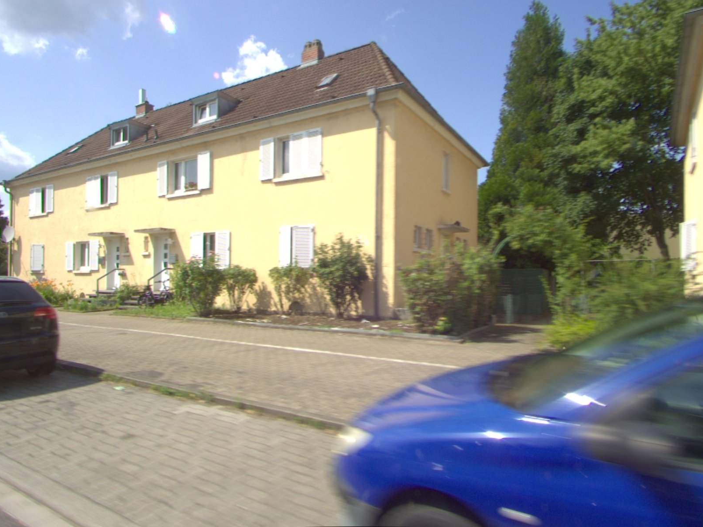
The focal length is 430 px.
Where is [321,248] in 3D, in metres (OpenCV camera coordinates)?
(-0.82, -0.40, 11.96)

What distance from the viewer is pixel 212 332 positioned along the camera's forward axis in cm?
1009

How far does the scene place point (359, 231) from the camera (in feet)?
41.1

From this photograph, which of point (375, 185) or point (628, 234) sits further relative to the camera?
point (628, 234)

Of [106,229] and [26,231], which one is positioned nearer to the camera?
[106,229]

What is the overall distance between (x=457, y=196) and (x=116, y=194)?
14634 millimetres

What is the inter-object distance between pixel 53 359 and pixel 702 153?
13.9m

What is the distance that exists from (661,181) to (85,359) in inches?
838

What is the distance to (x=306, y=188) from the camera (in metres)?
13.7

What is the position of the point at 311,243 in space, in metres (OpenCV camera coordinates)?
(-1.24, -0.58, 13.40)

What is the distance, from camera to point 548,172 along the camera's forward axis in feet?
65.2

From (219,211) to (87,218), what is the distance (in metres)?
8.93

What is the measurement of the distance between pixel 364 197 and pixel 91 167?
14.8 meters

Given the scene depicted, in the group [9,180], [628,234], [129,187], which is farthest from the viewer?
[9,180]

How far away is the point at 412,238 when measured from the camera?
1300 cm

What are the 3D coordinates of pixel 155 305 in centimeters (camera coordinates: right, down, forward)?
(-708, 147, 1570)

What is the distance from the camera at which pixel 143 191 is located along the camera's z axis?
18.2 metres

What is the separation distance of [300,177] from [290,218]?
4.31 ft

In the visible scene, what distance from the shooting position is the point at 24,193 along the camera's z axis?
2393 cm

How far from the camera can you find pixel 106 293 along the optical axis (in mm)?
19326

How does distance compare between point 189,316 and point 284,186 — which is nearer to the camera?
point 189,316

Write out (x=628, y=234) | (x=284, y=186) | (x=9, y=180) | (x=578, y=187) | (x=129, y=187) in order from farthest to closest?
(x=9, y=180)
(x=628, y=234)
(x=578, y=187)
(x=129, y=187)
(x=284, y=186)

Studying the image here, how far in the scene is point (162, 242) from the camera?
58.2 feet
